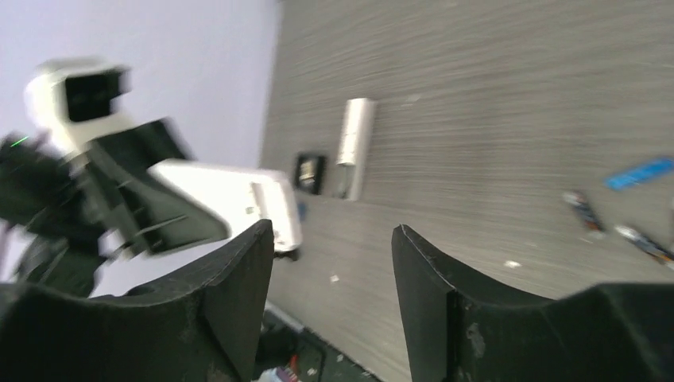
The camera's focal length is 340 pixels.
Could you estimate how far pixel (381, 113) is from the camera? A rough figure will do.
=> Around 50 centimetres.
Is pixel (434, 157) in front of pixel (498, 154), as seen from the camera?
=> no
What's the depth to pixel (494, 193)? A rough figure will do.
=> Estimated at 36 centimetres.
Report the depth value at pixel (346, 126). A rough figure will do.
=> 52 centimetres.
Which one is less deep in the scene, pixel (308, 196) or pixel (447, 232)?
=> It's pixel (447, 232).
